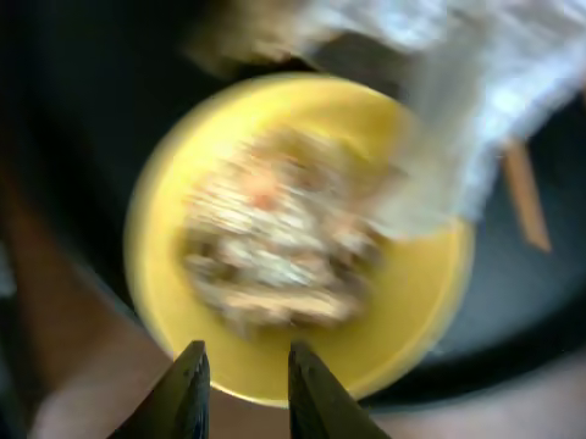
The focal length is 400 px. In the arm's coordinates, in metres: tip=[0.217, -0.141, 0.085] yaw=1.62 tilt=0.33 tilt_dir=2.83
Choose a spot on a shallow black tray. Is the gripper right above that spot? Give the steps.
Shallow black tray: at (93, 78)
Spot straight below the gripper: (229, 273)
Gap right in the picture ≈ -0.056 m
Gap up in the picture ≈ 0.080 m
Picture right, in the arm's axes = (cos(yaw), sin(yaw)) = (cos(1.62), sin(1.62)) = (-0.049, 0.999)
Picture up, in the arm's axes = (-sin(yaw), cos(yaw)) = (-0.999, -0.049)
Move = gap right · picture right + gap up · picture up = -0.056 · (-0.049, 0.999) + 0.080 · (-0.999, -0.049) = (-0.077, -0.060) m
Goal = tip + move = (0.217, -0.141) + (-0.077, -0.060) = (0.140, -0.201) m
Distance to move = √((-0.077)² + (-0.060)²) = 0.098 m
Lined up (within 0.02 m)? 0.098 ≥ 0.02, so no
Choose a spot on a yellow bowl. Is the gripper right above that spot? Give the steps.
Yellow bowl: at (375, 348)
Spot straight below the gripper: (229, 273)
Gap right in the picture ≈ 0.058 m
Gap up in the picture ≈ -0.028 m
Picture right, in the arm's axes = (cos(yaw), sin(yaw)) = (cos(1.62), sin(1.62)) = (-0.049, 0.999)
Picture up, in the arm's axes = (-sin(yaw), cos(yaw)) = (-0.999, -0.049)
Move = gap right · picture right + gap up · picture up = 0.058 · (-0.049, 0.999) + (-0.028) · (-0.999, -0.049) = (0.025, 0.059) m
Goal = tip + move = (0.217, -0.141) + (0.025, 0.059) = (0.242, -0.082) m
Distance to move = √(0.025² + 0.059²) = 0.064 m
Lined up (within 0.02 m)? 0.064 ≥ 0.02, so no
